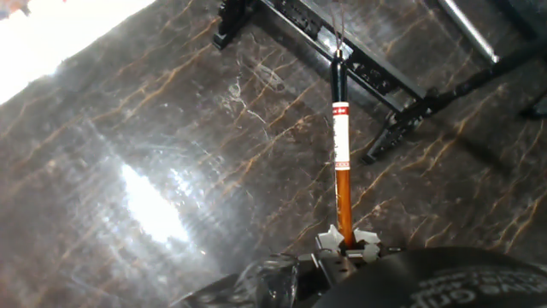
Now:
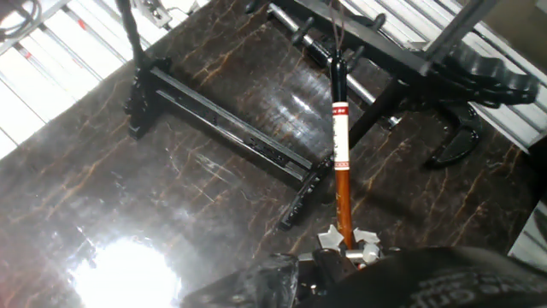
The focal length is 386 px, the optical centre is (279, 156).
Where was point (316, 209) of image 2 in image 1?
[401, 147]
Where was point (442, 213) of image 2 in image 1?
[531, 166]
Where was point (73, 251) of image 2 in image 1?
[151, 158]
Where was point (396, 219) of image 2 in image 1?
[484, 166]
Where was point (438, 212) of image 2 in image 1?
[527, 164]
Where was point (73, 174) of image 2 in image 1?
[152, 78]
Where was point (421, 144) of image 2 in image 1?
[520, 90]
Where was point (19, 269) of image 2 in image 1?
[96, 169]
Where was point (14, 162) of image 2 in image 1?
[92, 56]
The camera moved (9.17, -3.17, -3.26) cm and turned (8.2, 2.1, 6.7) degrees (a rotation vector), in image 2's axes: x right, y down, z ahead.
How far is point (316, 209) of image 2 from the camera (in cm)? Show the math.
In image 1: (401, 147)
Lens distortion: small
Corrected for the turn = (401, 147) rotated by (-8.2, -2.1, -6.7) degrees = (387, 189)
Parallax in x = 387 − 316 = 71 px
Pixels from centre = 387 − 279 = 108 px
Depth = (focal length × move right − pixels from centre × move ahead) / parallax = (386 × 9.17 − 108 × (-3.26)) / 71 = (3539.62 − (-352.08)) / 71 = 3891.7 / 71 = 54.8 cm
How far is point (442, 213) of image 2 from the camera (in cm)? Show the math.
In image 1: (531, 166)
Lens distortion: small
Corrected for the turn = (531, 166) rotated by (-8.2, -2.1, -6.7) degrees = (516, 192)
Parallax in x = 516 − 442 = 74 px
Pixels from centre = 516 − 279 = 237 px
Depth = (focal length × move right − pixels from centre × move ahead) / parallax = (386 × 9.17 − 237 × (-3.26)) / 74 = (3539.62 − (-772.62)) / 74 = 4312.24 / 74 = 58.3 cm
